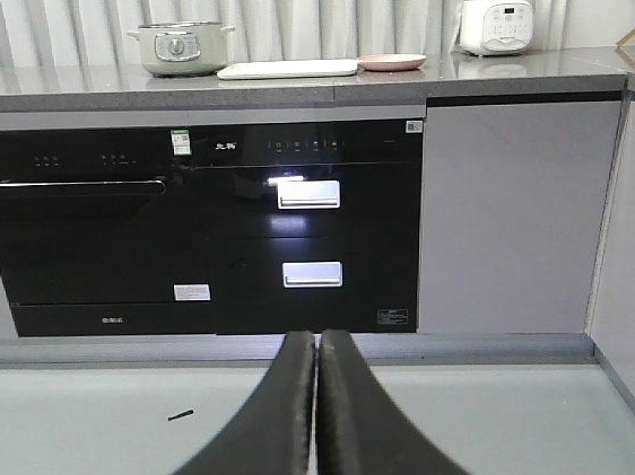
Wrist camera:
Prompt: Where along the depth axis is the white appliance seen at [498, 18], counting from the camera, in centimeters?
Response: The depth is 165.1 centimeters.

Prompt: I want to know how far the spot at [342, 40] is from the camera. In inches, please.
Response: It's roughly 74.8 inches from the lens.

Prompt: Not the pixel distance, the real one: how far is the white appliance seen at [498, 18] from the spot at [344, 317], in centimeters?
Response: ~99.0 centimeters

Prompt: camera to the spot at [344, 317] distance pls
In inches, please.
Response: 63.7 inches or so.

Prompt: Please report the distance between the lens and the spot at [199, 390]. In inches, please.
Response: 62.6 inches, roughly.

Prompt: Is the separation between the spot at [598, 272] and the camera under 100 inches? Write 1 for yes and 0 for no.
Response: 1

